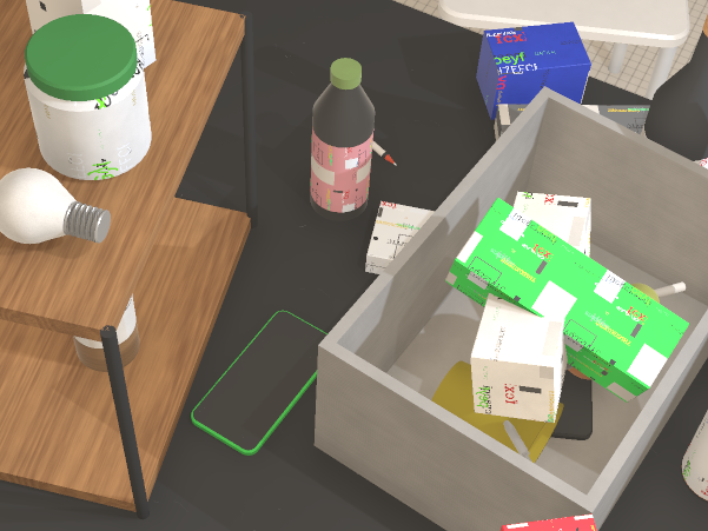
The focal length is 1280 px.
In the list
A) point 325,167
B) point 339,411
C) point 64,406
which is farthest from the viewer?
point 325,167

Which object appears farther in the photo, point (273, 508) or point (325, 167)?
point (325, 167)

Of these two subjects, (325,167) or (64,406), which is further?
(325,167)

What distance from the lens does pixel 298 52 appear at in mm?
1515

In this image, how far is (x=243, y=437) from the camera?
1.193m

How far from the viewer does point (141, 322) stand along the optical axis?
1.255m

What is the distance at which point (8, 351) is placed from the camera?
122.8 cm

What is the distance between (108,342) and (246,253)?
0.422 m

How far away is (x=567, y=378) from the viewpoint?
4.080 ft

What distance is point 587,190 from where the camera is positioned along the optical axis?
130.6 cm

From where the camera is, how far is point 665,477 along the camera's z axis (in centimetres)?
119.5

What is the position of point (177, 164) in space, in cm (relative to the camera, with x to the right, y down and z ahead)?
(-13.9, -8.0, 101.7)

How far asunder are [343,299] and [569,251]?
0.973 feet

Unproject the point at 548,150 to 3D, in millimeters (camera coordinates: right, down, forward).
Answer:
(198, -118, 1301)

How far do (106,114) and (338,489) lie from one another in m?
0.424

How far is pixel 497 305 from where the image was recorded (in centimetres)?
108.2

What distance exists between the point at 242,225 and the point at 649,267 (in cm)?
42.6
